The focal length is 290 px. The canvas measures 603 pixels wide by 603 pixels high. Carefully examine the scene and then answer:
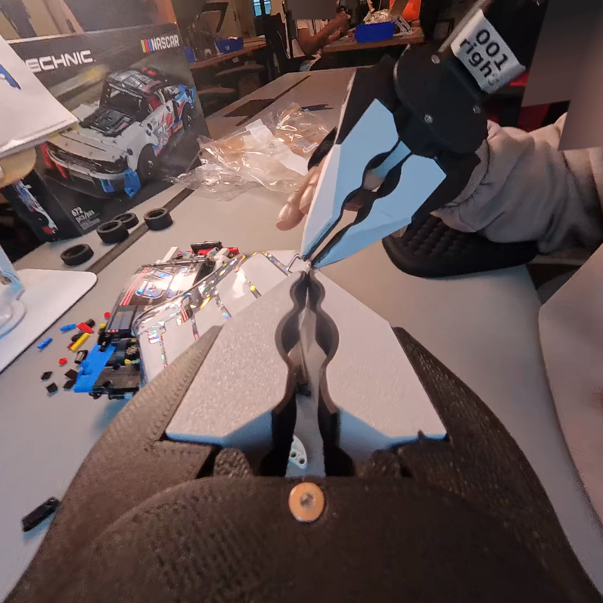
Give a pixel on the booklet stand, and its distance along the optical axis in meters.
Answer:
(14,321), 0.375 meters

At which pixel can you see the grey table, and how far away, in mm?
(433, 329), 306 mm

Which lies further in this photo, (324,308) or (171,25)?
(171,25)

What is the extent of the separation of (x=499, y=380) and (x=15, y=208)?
0.717 meters

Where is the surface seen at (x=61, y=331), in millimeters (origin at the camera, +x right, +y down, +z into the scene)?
(-291, 36, 364)

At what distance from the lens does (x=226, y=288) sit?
0.200 metres

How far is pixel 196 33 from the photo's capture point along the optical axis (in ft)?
8.884

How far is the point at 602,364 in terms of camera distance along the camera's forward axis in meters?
0.213

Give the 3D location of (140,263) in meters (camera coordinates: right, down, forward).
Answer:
(-0.246, -0.059, 0.458)

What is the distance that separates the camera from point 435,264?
354 millimetres

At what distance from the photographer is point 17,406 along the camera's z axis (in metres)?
0.294

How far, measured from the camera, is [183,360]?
0.277ft

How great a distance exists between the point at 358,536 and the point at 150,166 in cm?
72.5

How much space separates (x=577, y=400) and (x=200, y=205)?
0.607 metres

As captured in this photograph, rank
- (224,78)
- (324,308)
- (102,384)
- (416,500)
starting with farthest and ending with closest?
(224,78) > (102,384) > (324,308) > (416,500)

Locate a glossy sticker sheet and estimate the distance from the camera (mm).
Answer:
(220, 299), 200 mm

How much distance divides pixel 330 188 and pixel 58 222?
57.1cm

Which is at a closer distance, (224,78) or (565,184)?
(565,184)

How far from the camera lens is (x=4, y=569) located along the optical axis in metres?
0.203

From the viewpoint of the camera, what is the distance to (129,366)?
0.839 feet
